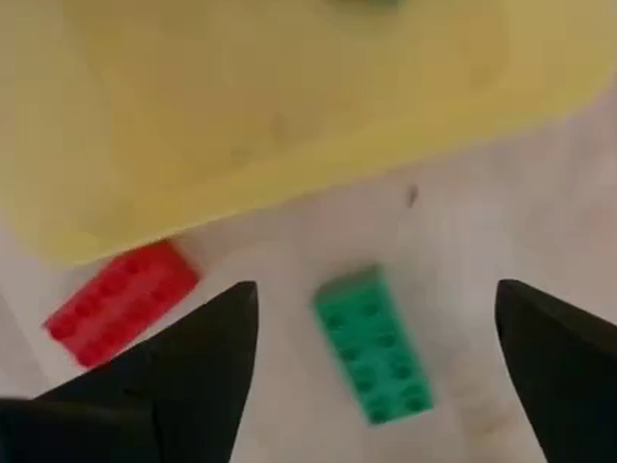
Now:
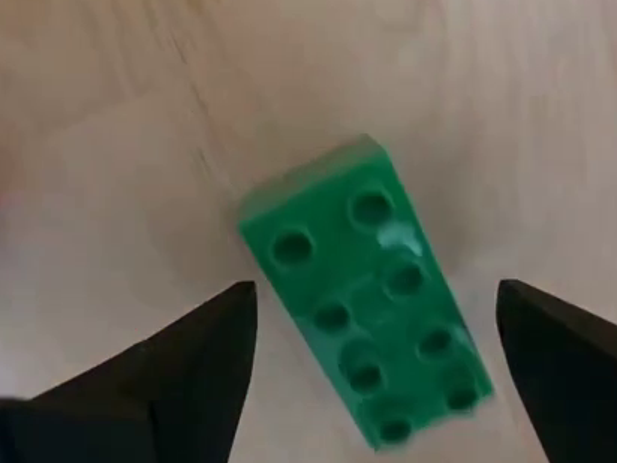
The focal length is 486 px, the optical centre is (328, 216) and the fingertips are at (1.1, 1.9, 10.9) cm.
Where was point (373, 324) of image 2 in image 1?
[369, 360]
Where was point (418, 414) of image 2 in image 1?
[391, 410]
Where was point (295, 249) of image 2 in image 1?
[337, 322]
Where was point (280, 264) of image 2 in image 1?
[329, 323]
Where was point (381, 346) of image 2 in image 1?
[373, 372]
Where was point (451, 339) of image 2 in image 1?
[412, 373]
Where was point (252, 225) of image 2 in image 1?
[319, 306]
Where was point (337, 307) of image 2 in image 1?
[352, 351]
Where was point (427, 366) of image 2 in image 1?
[397, 385]
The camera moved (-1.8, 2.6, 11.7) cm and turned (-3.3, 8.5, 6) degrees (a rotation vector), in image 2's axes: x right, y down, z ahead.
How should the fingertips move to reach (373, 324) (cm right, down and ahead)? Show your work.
In image 1: (369, 360)
Lens distortion: small
Without the rotation = (369, 360) rotated by (3.3, -8.5, -6) degrees = (310, 328)
Shift in x = 310 - 373 = -63 px
Pixels from centre = 310 - 328 = -18 px
Depth = (focal length · move right - pixels from centre · move ahead) / shift = (486 · (-1.8) - (-18) · 11.7) / (-63) = (-874.8 - (-210.6)) / (-63) = -664.2 / (-63) = 10.5 cm
Right of the camera = (x - centre x) · depth / focal length = (373 - 328) · 10.5 / 486 = 1.0 cm
Down from the camera = (y - centre y) · depth / focal length = (324 - 216) · 10.5 / 486 = 2.3 cm
Offset = (right, down, depth) - fingertips = (1.0, 2.3, 10.5) - (1.1, 1.9, 10.9) = (-0.1, 0.4, -0.4) cm
Would the fingertips close on that exact spot? yes
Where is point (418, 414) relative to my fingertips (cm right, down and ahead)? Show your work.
In image 1: (391, 410)
Lens distortion: small
Without the rotation = (391, 410) rotated by (3.3, -8.5, -6) degrees = (336, 373)
Shift in x = 336 - 418 = -82 px
Pixels from centre = 336 - 328 = 8 px
Depth = (focal length · move right - pixels from centre · move ahead) / shift = (486 · (-1.8) - 8 · 11.7) / (-82) = (-874.8 - 93.6) / (-82) = -968.4 / (-82) = 11.8 cm
Right of the camera = (x - centre x) · depth / focal length = (418 - 328) · 11.8 / 486 = 2.2 cm
Down from the camera = (y - centre y) · depth / focal length = (414 - 216) · 11.8 / 486 = 4.8 cm
Offset = (right, down, depth) - fingertips = (2.2, 4.8, 11.8) - (1.1, 1.9, 10.9) = (1.1, 2.9, 0.9) cm
Would the fingertips close on that exact spot? no
